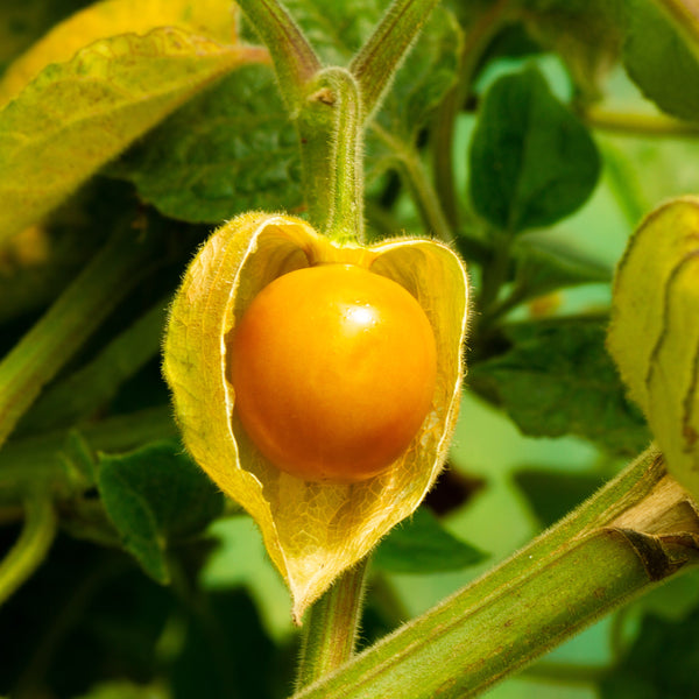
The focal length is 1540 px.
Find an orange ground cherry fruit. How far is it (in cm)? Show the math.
Pixel: (333, 371)
Edges: (324, 480), (340, 266)
Apparent size = √((340 − 324)² + (480 − 266)²) = 215 px
Actual size ≈ 1.9 cm
Distance from the camera = focal length × actual size / apparent size = 1540 × 1.9 / 215 = 13.6 cm
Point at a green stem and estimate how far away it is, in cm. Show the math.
Pixel: (334, 154)
Edges: (330, 68), (339, 242)
Apparent size = √((339 − 330)² + (242 − 68)²) = 174 px
Actual size ≈ 1.7 cm
Distance from the camera = focal length × actual size / apparent size = 1540 × 1.7 / 174 = 15.0 cm
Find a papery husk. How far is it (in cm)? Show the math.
Pixel: (220, 437)
Edges: (280, 217), (329, 584)
Apparent size = √((329 − 280)² + (584 − 217)²) = 370 px
Actual size ≈ 3.4 cm
Distance from the camera = focal length × actual size / apparent size = 1540 × 3.4 / 370 = 14.2 cm
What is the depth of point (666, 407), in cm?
12.8
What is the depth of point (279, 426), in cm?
13.9
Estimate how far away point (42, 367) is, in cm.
18.1
